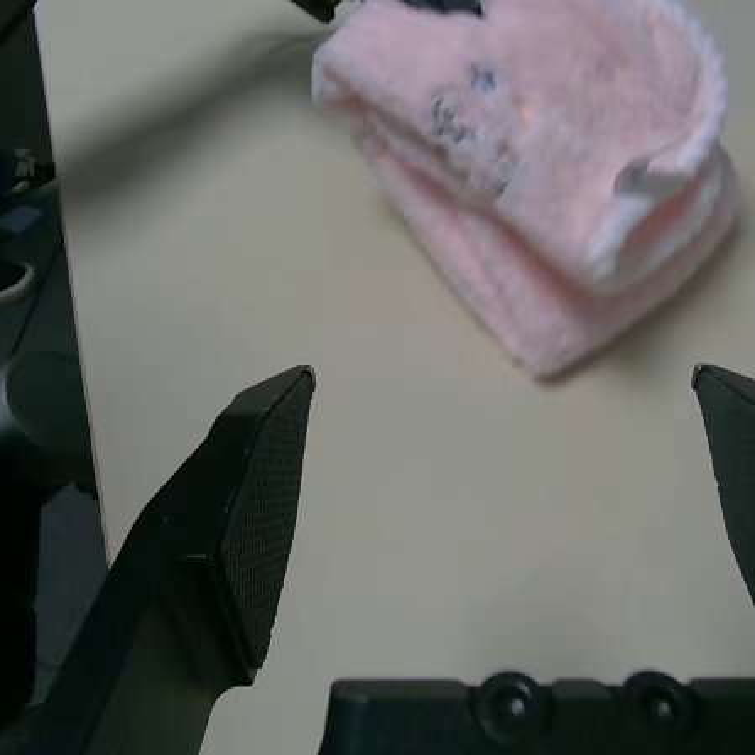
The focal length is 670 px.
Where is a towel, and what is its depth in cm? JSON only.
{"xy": [537, 132], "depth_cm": 23.9}
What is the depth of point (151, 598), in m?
0.07
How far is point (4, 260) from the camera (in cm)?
120.7
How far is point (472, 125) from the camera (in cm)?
24.0
